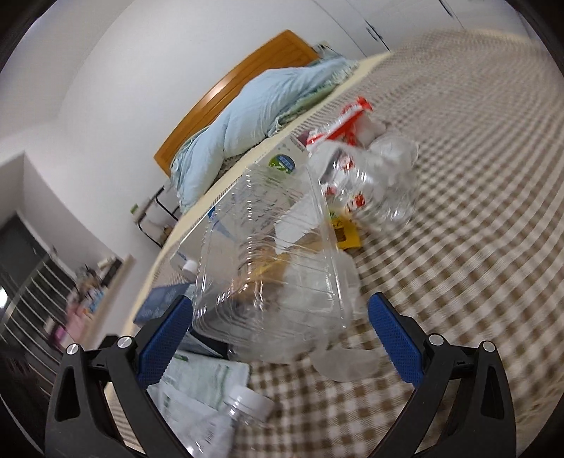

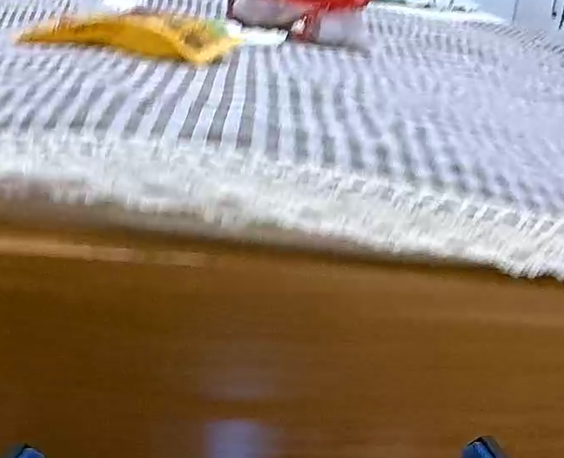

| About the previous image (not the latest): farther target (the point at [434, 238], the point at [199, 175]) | The point at [199, 175]. |
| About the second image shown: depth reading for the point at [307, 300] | 8.2 inches. |
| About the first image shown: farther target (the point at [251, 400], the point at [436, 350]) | The point at [251, 400]. |
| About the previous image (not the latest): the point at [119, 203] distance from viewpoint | 68.2 inches. |
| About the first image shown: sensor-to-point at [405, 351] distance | 2.7 inches. |
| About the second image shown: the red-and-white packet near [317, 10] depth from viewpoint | 18.7 inches. |
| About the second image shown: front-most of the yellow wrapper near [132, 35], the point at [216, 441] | The point at [216, 441]. |
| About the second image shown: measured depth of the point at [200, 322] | 8.3 inches. |
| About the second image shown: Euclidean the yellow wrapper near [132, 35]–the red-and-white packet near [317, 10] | 8.1 inches. |
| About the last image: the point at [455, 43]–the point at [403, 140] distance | 17.4 inches. |
